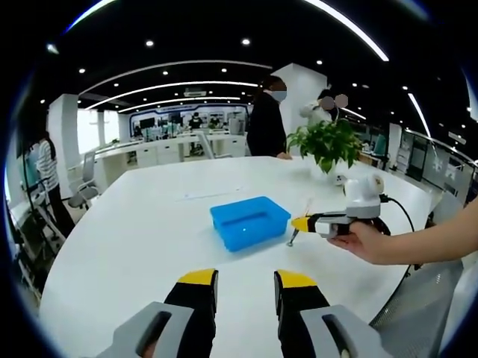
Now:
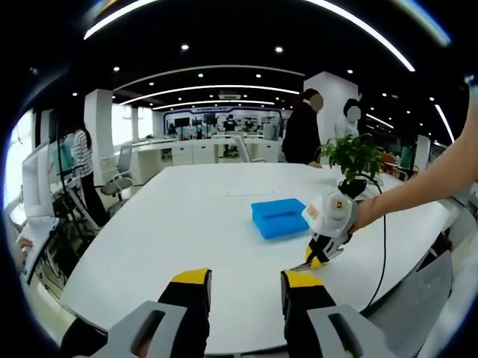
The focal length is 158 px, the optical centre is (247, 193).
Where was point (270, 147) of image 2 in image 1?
[236, 142]
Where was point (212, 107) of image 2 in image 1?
[177, 105]
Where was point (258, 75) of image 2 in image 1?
[224, 70]
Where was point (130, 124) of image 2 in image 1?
[96, 130]
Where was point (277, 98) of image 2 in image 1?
[243, 93]
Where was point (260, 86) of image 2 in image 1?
[225, 81]
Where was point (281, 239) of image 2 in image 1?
[252, 248]
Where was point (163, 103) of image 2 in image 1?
[129, 104]
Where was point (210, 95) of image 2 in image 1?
[176, 94]
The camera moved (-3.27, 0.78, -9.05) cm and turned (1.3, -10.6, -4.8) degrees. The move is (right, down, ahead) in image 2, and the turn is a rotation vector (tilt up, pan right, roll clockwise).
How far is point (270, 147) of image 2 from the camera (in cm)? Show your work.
In image 1: (236, 142)
Lens distortion: small
With the camera's turn undone = (236, 142) rotated by (-1.3, 10.6, 4.8) degrees = (269, 146)
Disparity in x = 269 - 270 = -1 px, too small to triangulate
Estimated depth ≈ 276.5 cm
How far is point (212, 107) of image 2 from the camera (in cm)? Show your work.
In image 1: (177, 105)
Lens distortion: too large to triangulate
Estimated depth ≈ 476.6 cm
